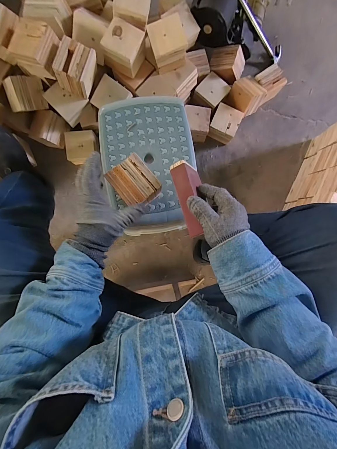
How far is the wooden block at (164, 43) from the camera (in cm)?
64.3
